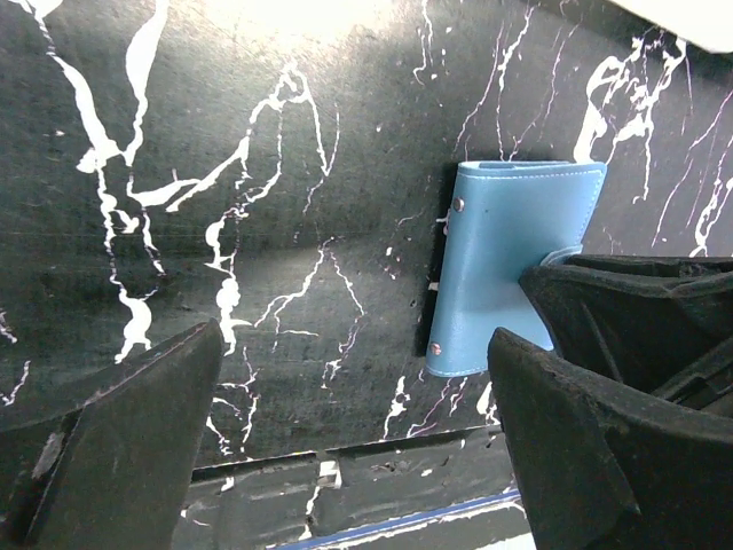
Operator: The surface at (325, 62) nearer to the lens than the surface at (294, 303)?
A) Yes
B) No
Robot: A
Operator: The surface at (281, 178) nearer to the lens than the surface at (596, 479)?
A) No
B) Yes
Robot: A
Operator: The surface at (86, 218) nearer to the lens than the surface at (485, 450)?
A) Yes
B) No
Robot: A
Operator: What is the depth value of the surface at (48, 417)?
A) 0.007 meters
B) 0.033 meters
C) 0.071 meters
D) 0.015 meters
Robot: C
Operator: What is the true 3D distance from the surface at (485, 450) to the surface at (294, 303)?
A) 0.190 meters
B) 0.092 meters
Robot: A
